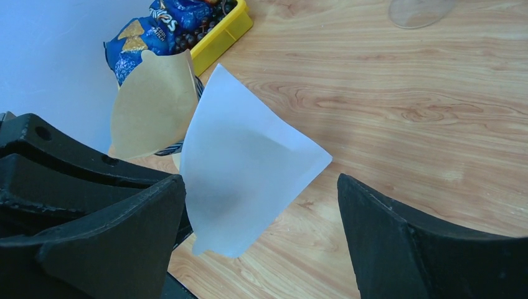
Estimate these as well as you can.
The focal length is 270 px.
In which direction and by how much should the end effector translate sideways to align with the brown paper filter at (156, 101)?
11cm to the left

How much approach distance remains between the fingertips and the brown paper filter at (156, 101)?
~14cm

